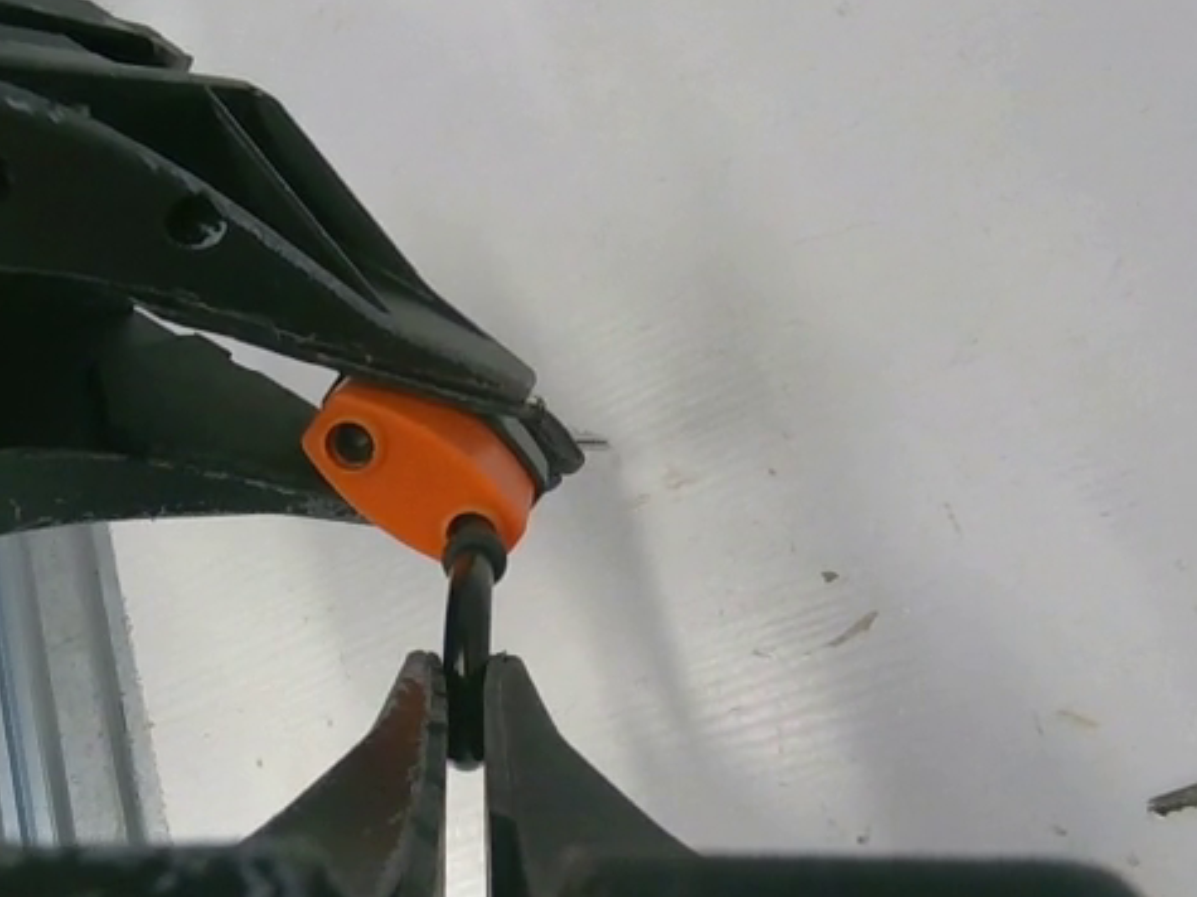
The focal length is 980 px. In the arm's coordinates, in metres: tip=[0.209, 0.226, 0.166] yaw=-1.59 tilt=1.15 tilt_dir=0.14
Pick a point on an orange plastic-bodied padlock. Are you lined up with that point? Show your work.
Orange plastic-bodied padlock: at (417, 464)
Going straight down, the gripper lands at: (646, 735)
Error right in the picture: about -0.013 m
Error up in the picture: about 0.038 m
Picture right, in the arm's axes = (cos(yaw), sin(yaw)) = (cos(-1.59), sin(-1.59)) = (-0.019, -1.000)
Picture up, in the arm's axes = (-sin(yaw), cos(yaw)) = (1.000, -0.019)
Move = error right * picture right + error up * picture up = -0.013 * (-0.019, -1.000) + 0.038 * (1.000, -0.019) = (0.038, 0.012) m
New position = tip + move = (0.209, 0.226) + (0.038, 0.012) = (0.247, 0.238) m
Distance to move = sqrt(0.038^2 + 0.012^2) = 0.040 m
Lined up (within 0.02 m)? 0.040 >= 0.02, so no
